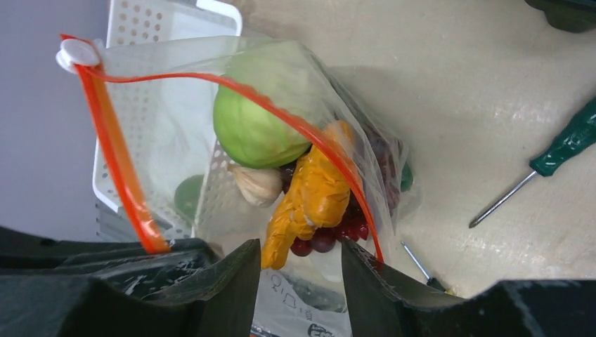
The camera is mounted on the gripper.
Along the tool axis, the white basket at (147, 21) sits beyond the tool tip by 13 in.
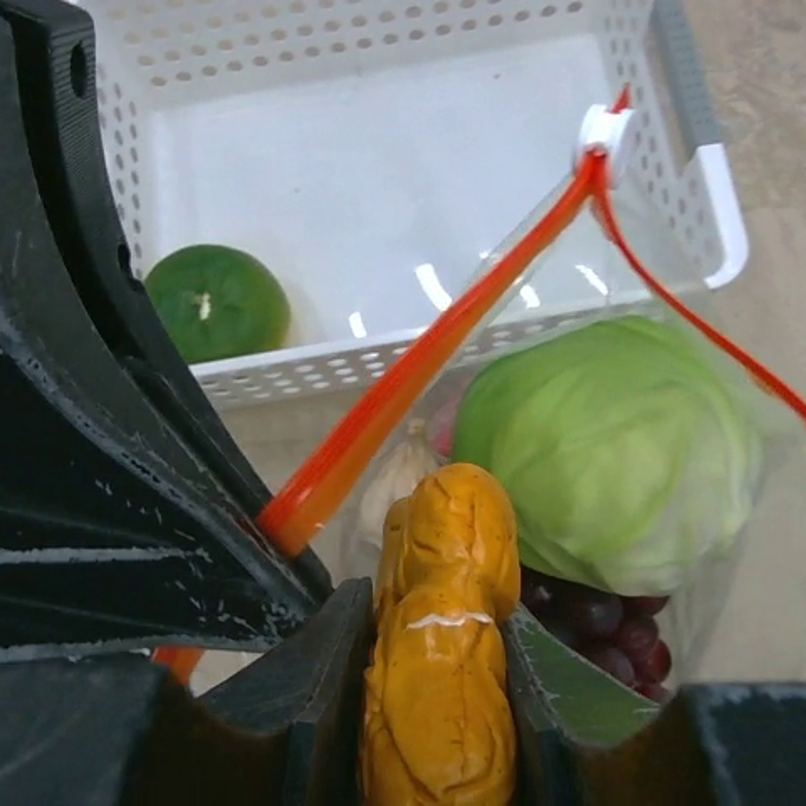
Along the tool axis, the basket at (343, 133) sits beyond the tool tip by 13 in.
